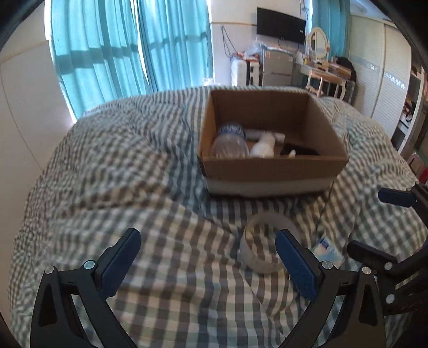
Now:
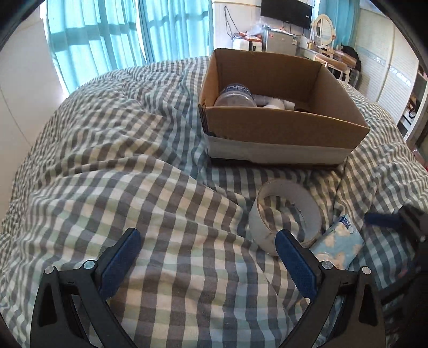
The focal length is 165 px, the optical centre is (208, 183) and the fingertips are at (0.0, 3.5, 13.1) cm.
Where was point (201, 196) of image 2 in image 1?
[201, 228]
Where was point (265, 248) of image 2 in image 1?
[252, 267]
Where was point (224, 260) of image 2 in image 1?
[219, 276]
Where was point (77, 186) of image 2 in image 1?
[102, 220]
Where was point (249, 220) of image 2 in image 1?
[240, 246]
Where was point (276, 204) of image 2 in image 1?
[264, 231]
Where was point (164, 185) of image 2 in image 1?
[172, 220]
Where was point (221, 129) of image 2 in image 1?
[216, 173]
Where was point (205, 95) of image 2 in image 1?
[202, 144]
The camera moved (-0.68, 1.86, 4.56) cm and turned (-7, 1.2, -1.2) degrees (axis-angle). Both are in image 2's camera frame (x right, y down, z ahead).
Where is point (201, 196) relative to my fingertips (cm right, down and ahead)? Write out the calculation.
Same point in image 1: (201, 228)
Lens distortion: too large to triangulate
Depth ≈ 16.1 cm
Right of the camera = (x - centre x) · depth / focal length = (201 - 208) · 16.1 / 165 = -0.7 cm
Down from the camera = (y - centre y) · depth / focal length = (196 - 183) · 16.1 / 165 = 1.3 cm
From the fingertips = (right, down, depth) - fingertips = (-0.7, 1.3, 16.1) - (0.0, 3.5, 13.1) = (-0.7, -2.2, 3.0) cm
Between the fingers? no
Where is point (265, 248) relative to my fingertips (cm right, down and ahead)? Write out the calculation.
Same point in image 1: (252, 267)
Lens distortion: noticeable, but triangulation still works here
Without the rotation = (252, 267) rotated by (7, -1.2, 1.2) degrees = (245, 243)
Shift in x = 245 - 265 = -20 px
Pixels from centre = 245 - 208 = 37 px
Depth = (focal length · move right - pixels from centre · move ahead) / shift = (165 · (-0.68) - 37 · 4.56) / (-20) = (-112.2 - 168.72) / (-20) = -280.92 / (-20) = 14.0 cm
Right of the camera ≈ 5.5 cm
Down from the camera ≈ 6.2 cm
From the fingertips = (right, down, depth) - fingertips = (5.5, 6.2, 14.0) - (0.0, 3.5, 13.1) = (5.5, 2.7, 0.9) cm
Between the fingers? no
